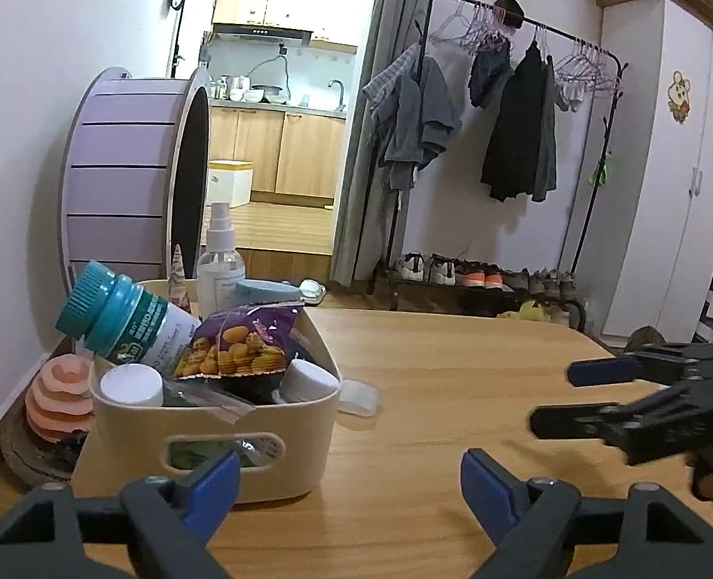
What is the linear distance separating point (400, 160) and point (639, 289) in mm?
1341

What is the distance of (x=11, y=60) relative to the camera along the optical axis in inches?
28.40

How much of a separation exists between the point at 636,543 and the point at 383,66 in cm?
216.0

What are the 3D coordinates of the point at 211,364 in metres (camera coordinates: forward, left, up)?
(0.221, 0.071, -0.035)

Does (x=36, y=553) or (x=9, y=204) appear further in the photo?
(x=9, y=204)

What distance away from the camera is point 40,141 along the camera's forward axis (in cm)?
96.3

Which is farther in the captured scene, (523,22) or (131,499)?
(523,22)

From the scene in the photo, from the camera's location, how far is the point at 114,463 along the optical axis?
211 millimetres

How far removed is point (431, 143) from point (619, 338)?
134.0cm

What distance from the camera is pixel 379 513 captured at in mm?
250

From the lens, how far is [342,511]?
24.7 cm

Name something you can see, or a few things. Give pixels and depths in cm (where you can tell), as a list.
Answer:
- wooden table [471, 391]: 41.2 cm
- clothes rack [509, 132]: 180.5 cm
- teal-capped bottle [124, 321]: 22.3 cm
- cream bin [292, 465]: 23.3 cm
- spray bottle [220, 264]: 34.5 cm
- small clear plastic box [357, 397]

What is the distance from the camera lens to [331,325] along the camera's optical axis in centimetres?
50.9

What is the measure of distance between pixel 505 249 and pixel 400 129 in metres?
0.911

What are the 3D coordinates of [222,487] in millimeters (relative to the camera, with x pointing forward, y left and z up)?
(121, 38, -55)

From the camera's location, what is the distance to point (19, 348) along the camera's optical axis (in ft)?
3.148

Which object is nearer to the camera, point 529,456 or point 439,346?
point 529,456

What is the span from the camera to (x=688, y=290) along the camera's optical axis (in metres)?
2.109
